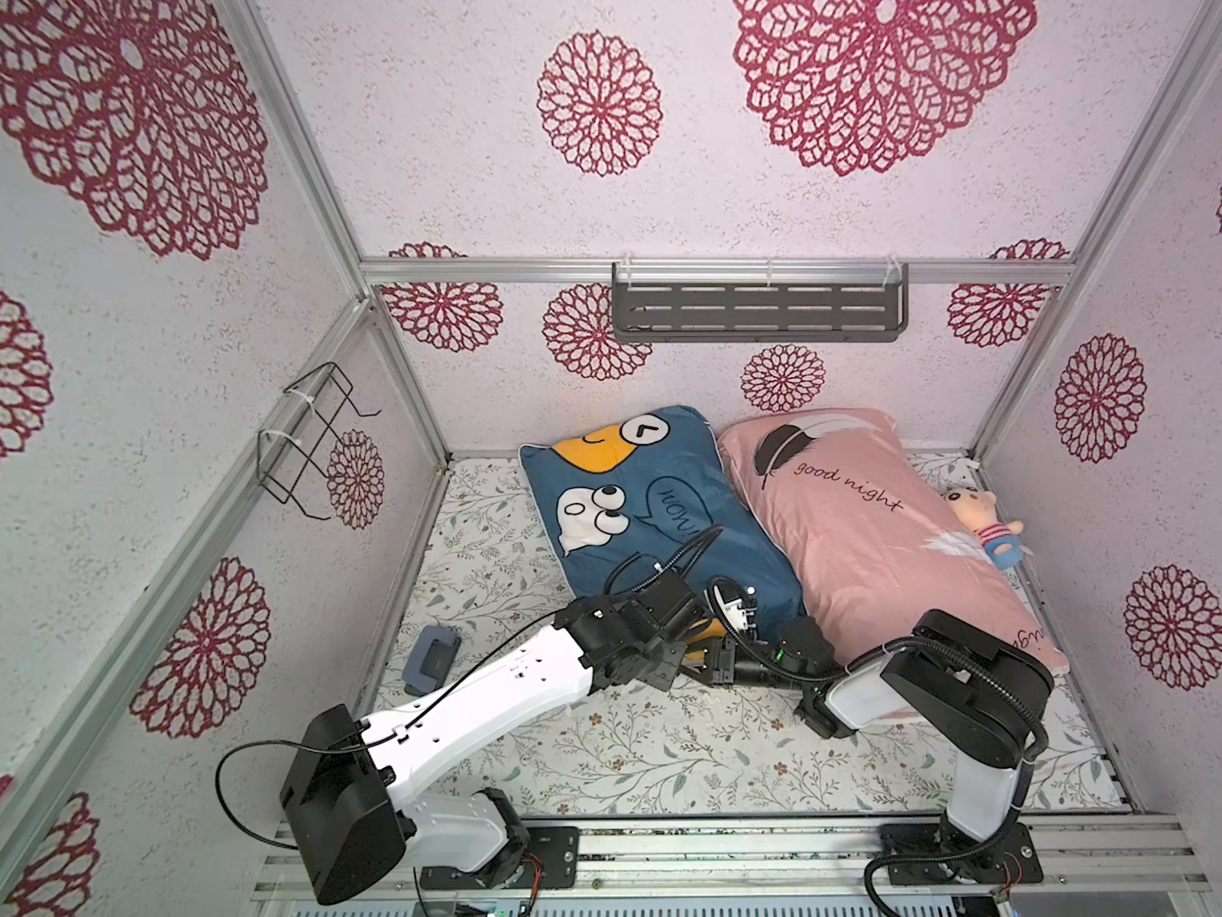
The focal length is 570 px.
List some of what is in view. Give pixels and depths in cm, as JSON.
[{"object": "blue cartoon pillow", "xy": [615, 504], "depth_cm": 106.7}, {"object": "pink good night pillow", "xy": [872, 545], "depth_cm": 91.2}, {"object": "small plush doll", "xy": [1002, 544], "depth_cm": 98.1}]
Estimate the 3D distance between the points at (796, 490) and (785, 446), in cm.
11.8
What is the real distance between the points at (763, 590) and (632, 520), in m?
0.27
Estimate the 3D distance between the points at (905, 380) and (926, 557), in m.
0.43
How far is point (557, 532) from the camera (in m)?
1.03
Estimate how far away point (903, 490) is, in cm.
98.6
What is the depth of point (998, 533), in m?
1.02
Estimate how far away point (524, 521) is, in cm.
114.3
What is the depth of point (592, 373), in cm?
113.1
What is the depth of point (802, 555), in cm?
94.4
